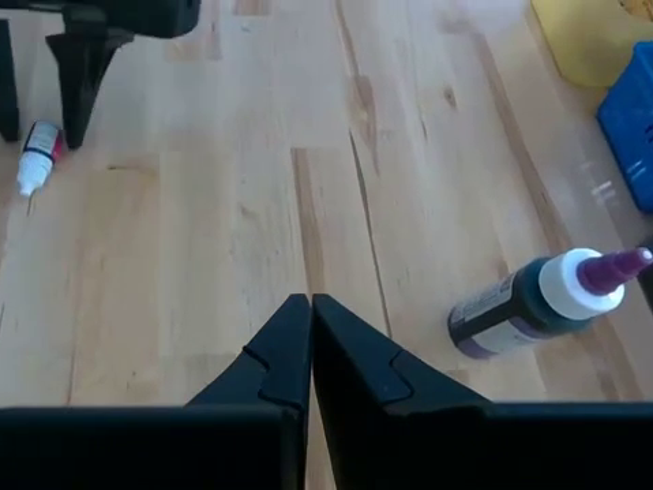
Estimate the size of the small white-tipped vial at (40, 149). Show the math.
Real size ≈ 4.8 cm
Edges: (20, 191), (54, 124)
Size in pixels = √((54 − 20)² + (191 − 124)²) = 75 px
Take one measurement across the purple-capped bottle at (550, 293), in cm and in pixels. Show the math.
Real size ≈ 3.4 cm
Edges: (540, 258), (562, 334)
Size in pixels = √((562 − 540)² + (334 − 258)²) = 79 px
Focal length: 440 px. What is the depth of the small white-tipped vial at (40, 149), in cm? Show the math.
Depth = focal length × real size / size in pixels = 440 × 4.8 / 75 = 28.2 cm
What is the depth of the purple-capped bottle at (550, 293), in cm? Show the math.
Depth = focal length × real size / size in pixels = 440 × 3.4 / 79 = 18.9 cm
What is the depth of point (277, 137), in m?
0.31
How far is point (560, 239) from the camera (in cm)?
29.5
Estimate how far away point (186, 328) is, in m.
0.25
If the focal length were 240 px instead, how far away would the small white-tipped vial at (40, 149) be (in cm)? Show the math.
Depth = focal length × real size / size in pixels = 240 × 4.8 / 75 = 15.4 cm
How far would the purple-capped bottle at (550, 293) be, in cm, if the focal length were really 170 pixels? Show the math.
Depth = focal length × real size / size in pixels = 170 × 3.4 / 79 = 7.3 cm
